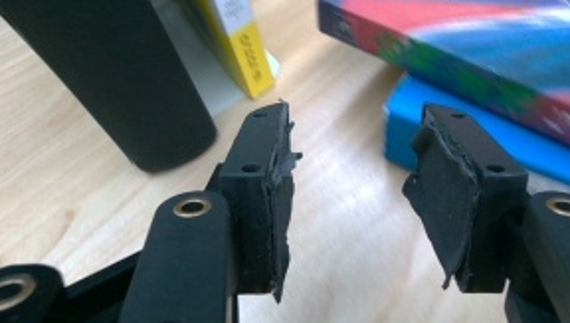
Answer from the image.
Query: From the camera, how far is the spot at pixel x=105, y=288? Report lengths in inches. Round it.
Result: approx. 3 in
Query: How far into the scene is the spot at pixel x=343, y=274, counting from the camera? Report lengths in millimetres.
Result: approx. 150 mm
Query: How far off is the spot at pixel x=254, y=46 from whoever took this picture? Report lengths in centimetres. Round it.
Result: approx. 18 cm
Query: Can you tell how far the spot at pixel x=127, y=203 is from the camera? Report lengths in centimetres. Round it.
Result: approx. 19 cm
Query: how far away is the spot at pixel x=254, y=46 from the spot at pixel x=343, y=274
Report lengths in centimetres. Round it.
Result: approx. 10 cm
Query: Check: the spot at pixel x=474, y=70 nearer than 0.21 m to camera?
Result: yes
